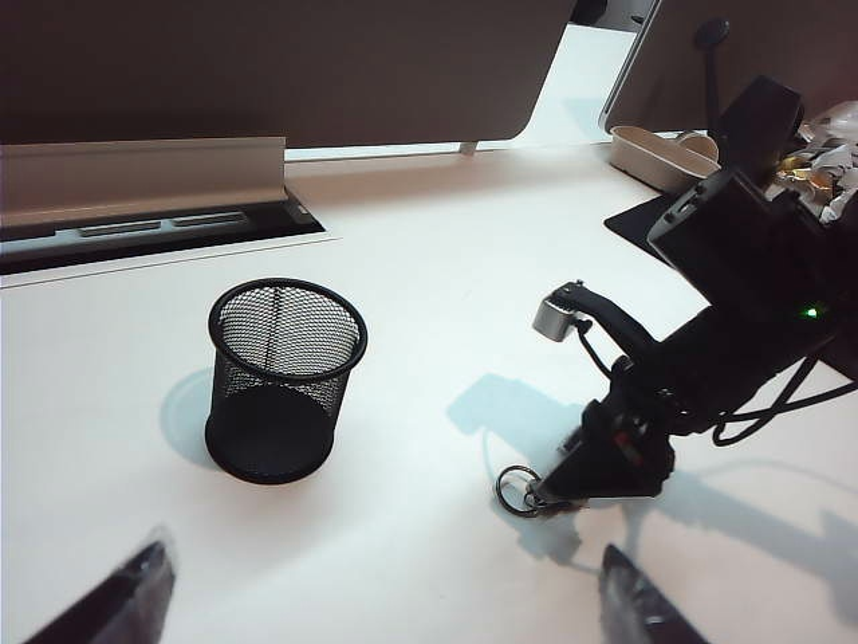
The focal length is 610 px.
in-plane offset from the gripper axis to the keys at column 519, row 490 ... Right by 6.3cm; down by 23.5cm
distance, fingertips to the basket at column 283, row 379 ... 24.3cm
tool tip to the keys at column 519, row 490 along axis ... 25.8cm
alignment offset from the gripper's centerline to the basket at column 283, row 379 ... Left by 7.7cm; down by 10.4cm
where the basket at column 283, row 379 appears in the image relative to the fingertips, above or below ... Above
